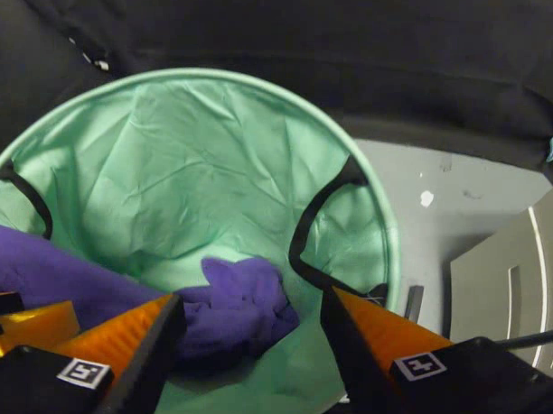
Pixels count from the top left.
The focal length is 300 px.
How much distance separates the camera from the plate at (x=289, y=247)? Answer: This photo doesn't show any plate.
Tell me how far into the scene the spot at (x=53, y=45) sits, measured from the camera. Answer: About 50.5 cm from the camera.
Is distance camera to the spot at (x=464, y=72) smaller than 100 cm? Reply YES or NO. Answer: YES
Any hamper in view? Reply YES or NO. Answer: YES
